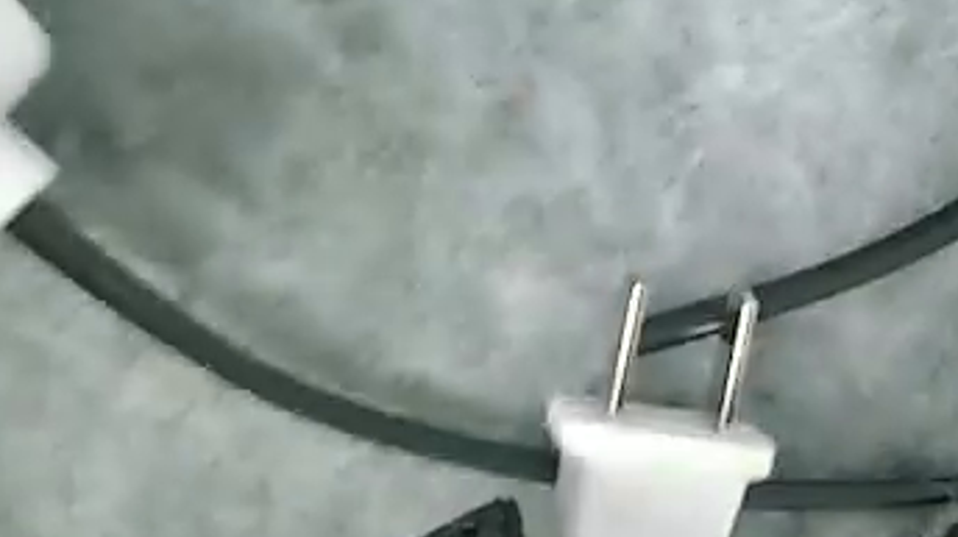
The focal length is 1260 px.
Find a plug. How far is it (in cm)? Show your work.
Position in the image: (653, 477)
Endpoints: (561, 522), (737, 516)
Apparent size = sqrt((737 - 561)**2 + (522 - 516)**2) = 176 px
Actual size ~ 2.0 cm
Distance from the camera = focal length * actual size / apparent size = 1260 * 2.0 / 176 = 14.3 cm
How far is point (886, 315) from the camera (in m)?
0.16
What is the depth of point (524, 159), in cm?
14.5
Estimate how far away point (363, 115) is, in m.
0.14
